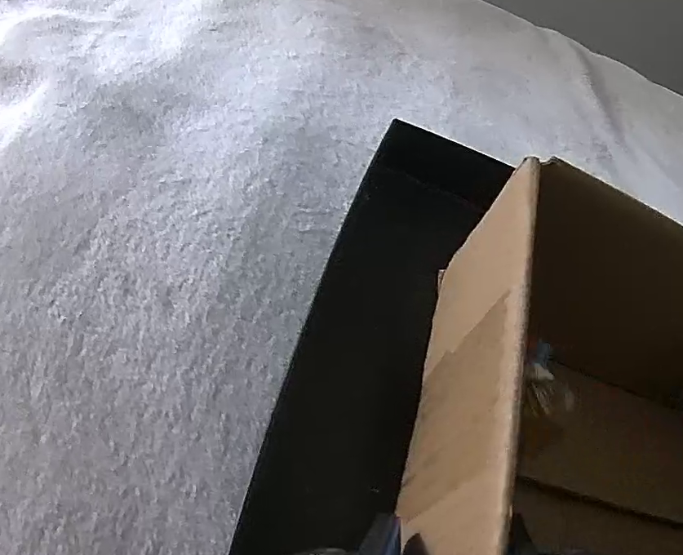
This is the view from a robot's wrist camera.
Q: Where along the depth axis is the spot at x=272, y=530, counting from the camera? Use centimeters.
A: 18.7
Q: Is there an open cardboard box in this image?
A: Yep.
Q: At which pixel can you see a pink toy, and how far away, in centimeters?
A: Not in frame.
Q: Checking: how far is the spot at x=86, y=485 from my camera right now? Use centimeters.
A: 19.0
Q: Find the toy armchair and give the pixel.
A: Not in view.
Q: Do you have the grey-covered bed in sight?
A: Yep.
